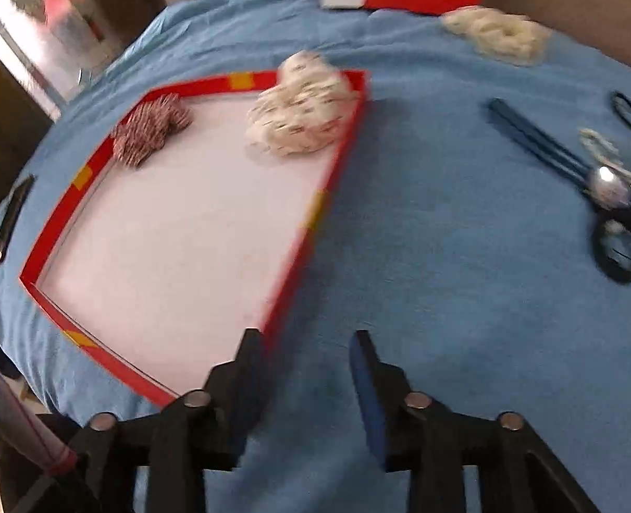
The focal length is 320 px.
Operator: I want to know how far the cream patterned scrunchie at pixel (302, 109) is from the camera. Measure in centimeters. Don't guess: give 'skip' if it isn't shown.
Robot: 19.8
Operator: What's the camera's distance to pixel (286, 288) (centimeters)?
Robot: 15.9
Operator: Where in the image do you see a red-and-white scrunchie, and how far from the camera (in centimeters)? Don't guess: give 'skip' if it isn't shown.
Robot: (149, 133), 25.7 cm
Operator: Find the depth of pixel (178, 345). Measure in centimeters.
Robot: 17.5
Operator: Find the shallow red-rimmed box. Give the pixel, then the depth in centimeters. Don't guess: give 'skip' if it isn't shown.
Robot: (49, 234), 23.4 cm
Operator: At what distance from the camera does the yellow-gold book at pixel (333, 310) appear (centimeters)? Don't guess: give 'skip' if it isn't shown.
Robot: skip
